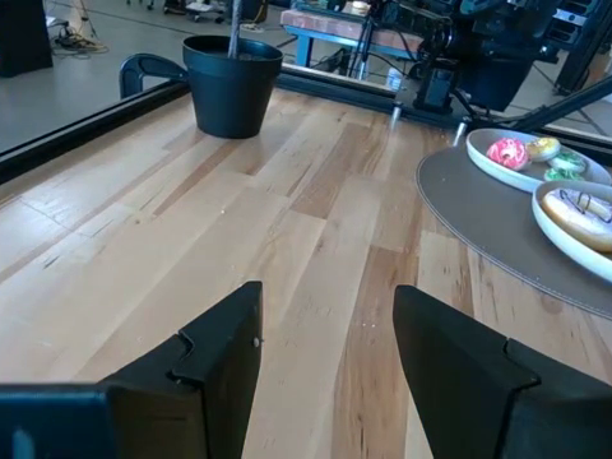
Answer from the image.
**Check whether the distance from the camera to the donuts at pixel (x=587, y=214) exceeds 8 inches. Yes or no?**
Yes

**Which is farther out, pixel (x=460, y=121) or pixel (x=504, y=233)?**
Pixel (x=460, y=121), it's more distant.

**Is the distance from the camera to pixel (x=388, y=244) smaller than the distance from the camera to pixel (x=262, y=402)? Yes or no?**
No

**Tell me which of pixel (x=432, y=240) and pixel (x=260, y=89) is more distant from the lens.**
Pixel (x=260, y=89), by depth.

